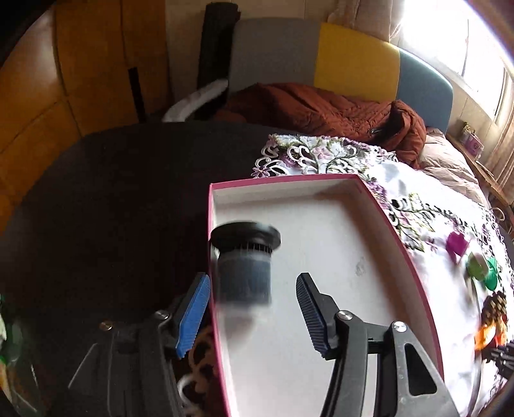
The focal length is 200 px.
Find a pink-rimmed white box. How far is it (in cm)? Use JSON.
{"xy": [338, 235], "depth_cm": 20.6}
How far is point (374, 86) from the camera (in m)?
0.57
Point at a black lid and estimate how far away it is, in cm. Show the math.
Location: (229, 236)
Endpoints: (210, 238), (280, 235)
Span in pixels = √((280 − 210)² + (238 − 235)²) = 70 px
Physical span ≈ 5.5 cm
Distance = focal length × physical span / span in pixels = 200 × 5.5 / 70 = 15.7 cm
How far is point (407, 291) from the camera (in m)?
0.15
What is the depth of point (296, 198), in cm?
23.4
